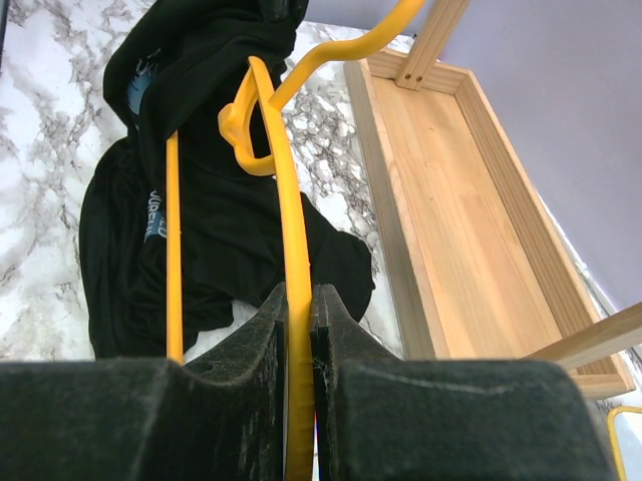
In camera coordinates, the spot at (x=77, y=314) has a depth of 34 centimetres.
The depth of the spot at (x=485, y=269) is 51 centimetres.
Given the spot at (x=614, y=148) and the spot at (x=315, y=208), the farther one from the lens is the spot at (x=614, y=148).
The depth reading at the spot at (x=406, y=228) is 44 centimetres.
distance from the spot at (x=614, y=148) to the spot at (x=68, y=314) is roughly 69 centimetres
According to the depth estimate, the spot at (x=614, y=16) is 54 centimetres from the camera.
